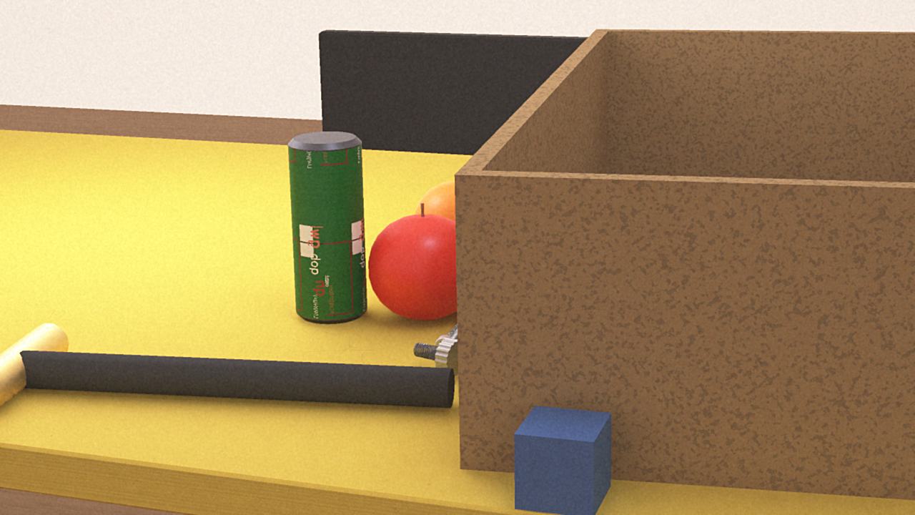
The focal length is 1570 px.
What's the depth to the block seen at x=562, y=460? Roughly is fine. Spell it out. Eighty-two centimetres.
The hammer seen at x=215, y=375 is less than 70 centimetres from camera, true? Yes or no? No.
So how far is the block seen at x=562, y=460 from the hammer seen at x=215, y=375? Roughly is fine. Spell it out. Twenty-seven centimetres.
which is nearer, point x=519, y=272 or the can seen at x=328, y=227 Point x=519, y=272.
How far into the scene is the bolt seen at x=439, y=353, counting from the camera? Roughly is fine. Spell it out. One hundred three centimetres.
